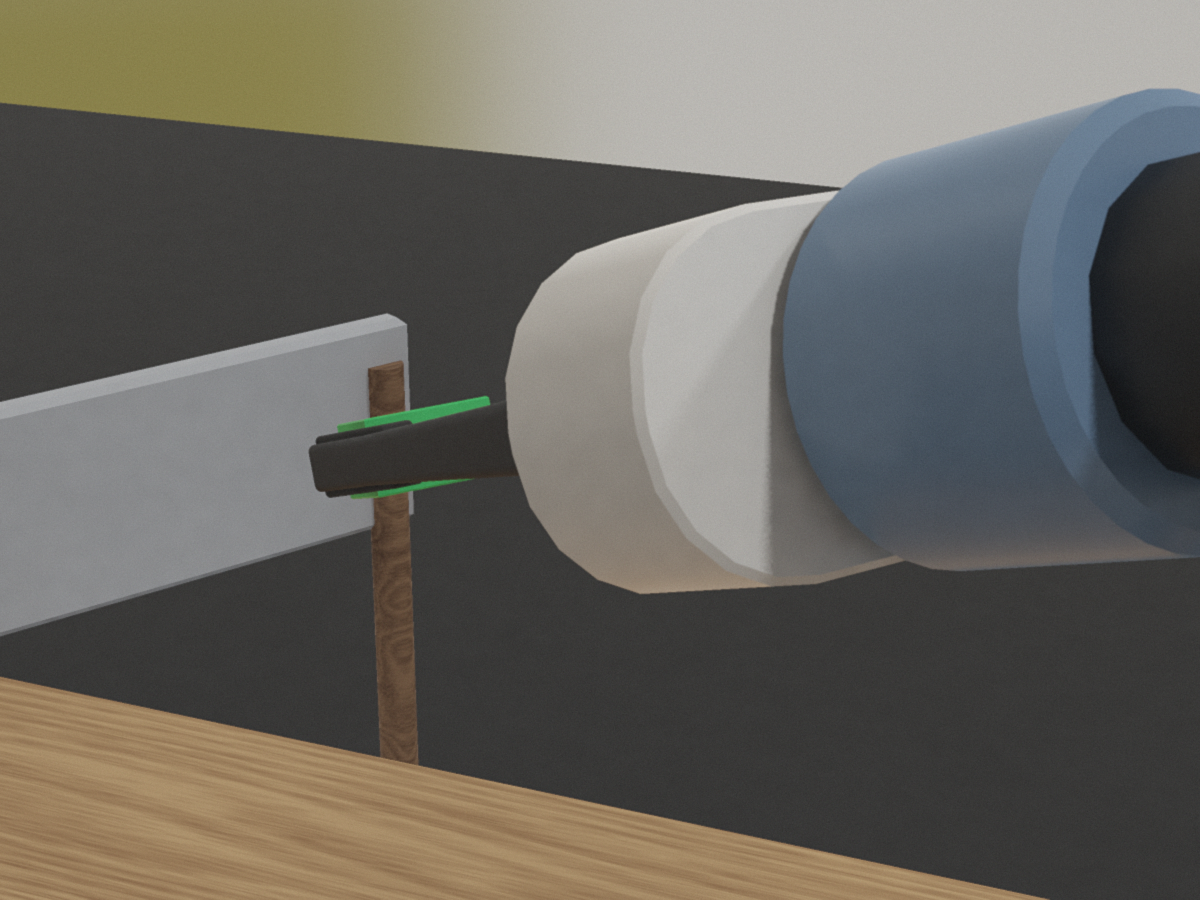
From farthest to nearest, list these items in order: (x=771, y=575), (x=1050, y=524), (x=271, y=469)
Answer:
(x=271, y=469) → (x=771, y=575) → (x=1050, y=524)

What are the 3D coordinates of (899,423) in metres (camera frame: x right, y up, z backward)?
(0.041, 0.004, -0.332)

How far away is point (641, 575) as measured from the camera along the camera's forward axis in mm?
364

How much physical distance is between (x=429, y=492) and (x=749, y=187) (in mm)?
1949

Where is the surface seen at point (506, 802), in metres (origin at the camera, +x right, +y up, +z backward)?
(-0.037, -0.138, -0.954)

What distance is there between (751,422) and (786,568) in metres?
0.022

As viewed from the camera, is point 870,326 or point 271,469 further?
point 271,469

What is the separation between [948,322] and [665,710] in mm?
2723

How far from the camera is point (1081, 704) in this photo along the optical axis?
3.030 metres

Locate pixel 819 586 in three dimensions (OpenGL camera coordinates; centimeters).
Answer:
(30.4, -18.9, -337.7)

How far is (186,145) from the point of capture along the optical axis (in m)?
5.876

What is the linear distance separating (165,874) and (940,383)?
0.638 metres

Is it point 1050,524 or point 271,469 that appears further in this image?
point 271,469

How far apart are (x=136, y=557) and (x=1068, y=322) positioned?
4.477 feet

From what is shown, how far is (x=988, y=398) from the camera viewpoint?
317 mm

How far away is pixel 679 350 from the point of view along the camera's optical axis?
34.4 cm

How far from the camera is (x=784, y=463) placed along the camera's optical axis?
352 millimetres

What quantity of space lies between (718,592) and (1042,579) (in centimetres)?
45.4

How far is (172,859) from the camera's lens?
915mm

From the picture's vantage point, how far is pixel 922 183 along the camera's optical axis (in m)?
0.339

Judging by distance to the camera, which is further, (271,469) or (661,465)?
(271,469)

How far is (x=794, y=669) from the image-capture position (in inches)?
123.21

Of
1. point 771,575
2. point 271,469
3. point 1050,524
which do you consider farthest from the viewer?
point 271,469
